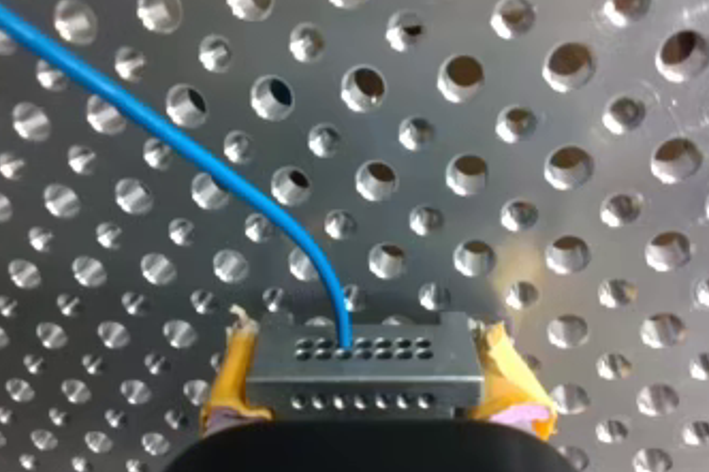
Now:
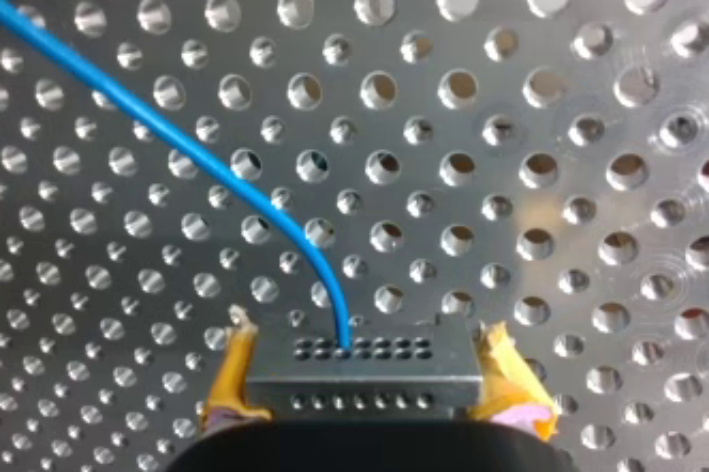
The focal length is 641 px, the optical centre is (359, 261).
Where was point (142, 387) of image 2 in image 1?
[74, 346]
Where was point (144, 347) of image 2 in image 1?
[68, 292]
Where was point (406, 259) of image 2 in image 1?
[393, 119]
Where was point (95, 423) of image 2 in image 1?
[26, 401]
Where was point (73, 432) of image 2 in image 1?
[3, 415]
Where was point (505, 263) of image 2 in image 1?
[527, 104]
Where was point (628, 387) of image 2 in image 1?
[702, 257]
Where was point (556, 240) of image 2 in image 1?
[597, 57]
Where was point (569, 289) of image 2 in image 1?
[616, 129]
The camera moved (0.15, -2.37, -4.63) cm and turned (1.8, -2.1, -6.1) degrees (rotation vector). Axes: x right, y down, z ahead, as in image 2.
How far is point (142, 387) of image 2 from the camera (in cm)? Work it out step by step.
Match in image 1: (74, 346)
Lens distortion: small
With the camera's turn undone = (74, 346) rotated by (-1.8, 2.1, 6.1) degrees = (92, 336)
Disparity in y = 336 − 387 = -51 px
Pixels from centre = 336 − 261 = 75 px
Depth = (focal length × move down − pixels from centre × move ahead) ÷ disparity = (641 × (-2.37) − 75 × (-4.63)) ÷ (-51) = (-1519.17 − (-347.25)) ÷ (-51) = -1171.92 ÷ (-51) = 23.0 cm
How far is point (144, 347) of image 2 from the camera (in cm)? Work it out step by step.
Match in image 1: (68, 292)
Lens distortion: small
With the camera's turn undone = (68, 292) rotated by (-1.8, 2.1, 6.1) degrees = (93, 282)
Disparity in y = 282 − 347 = -65 px
Pixels from centre = 282 − 261 = 21 px
Depth = (focal length × move down − pixels from centre × move ahead) ÷ disparity = (641 × (-2.37) − 21 × (-4.63)) ÷ (-65) = (-1519.17 − (-97.23)) ÷ (-65) = -1421.94 ÷ (-65) = 21.9 cm
